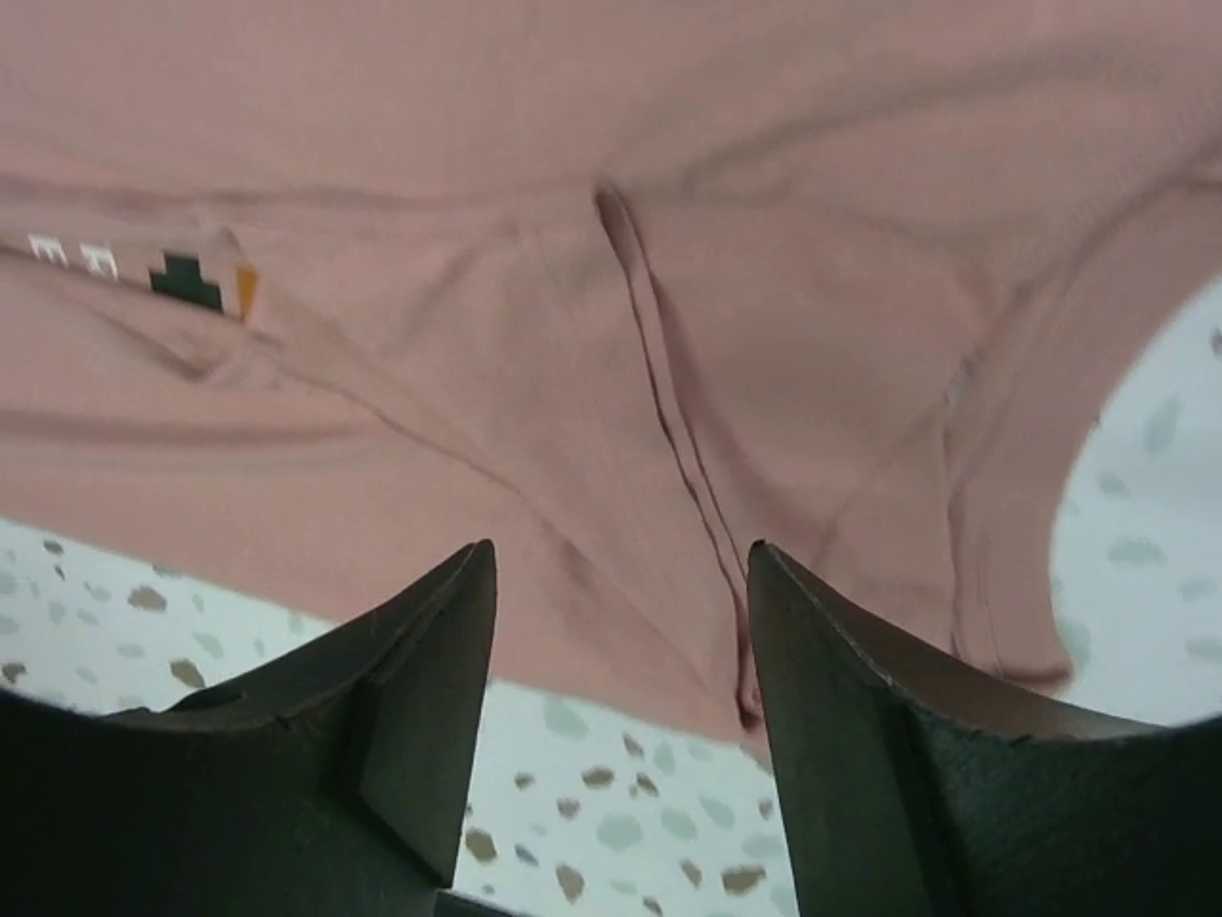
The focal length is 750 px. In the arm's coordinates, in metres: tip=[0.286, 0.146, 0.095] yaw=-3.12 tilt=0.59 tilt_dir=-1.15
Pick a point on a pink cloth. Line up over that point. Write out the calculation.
Pink cloth: pixel (621, 291)
Where the gripper would land: (691, 440)
Gap right in the image ≈ -0.021 m
Gap up in the image ≈ 0.043 m
Image right, in the arm's axes = (cos(yaw), sin(yaw)) = (cos(-3.12), sin(-3.12)) = (-1.000, -0.022)
Image up, in the arm's axes = (-sin(yaw), cos(yaw)) = (0.022, -1.000)
Move = gap right · image right + gap up · image up = -0.021 · (-1.000, -0.022) + 0.043 · (0.022, -1.000) = (0.022, -0.043) m
Target = tip + move = (0.286, 0.146) + (0.022, -0.043) = (0.308, 0.103) m
Distance to move = √(0.022² + (-0.043)²) = 0.048 m
Lined up to begin with (within 0.02 m)? 0.048 ≥ 0.02, so no
